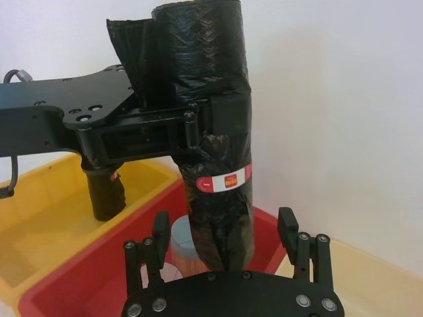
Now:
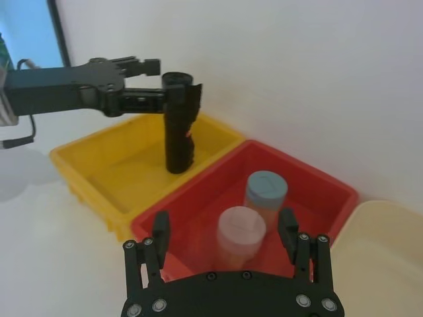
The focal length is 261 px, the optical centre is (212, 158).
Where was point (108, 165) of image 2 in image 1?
[24, 216]
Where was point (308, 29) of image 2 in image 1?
hidden
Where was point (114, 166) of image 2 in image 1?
[32, 217]
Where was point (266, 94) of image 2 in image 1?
hidden
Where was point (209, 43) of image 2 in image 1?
hidden
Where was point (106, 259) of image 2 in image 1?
out of view
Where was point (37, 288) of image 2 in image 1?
out of view
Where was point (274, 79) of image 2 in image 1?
hidden
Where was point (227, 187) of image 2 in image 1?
hidden
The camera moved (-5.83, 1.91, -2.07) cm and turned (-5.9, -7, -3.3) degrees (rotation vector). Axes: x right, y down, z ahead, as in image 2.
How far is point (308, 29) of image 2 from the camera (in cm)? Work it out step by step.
Same point in image 1: hidden, so can't triangulate
Depth: about 31.5 cm
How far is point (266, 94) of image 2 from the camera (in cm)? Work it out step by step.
Same point in image 1: hidden, so can't triangulate
Depth: about 39.1 cm
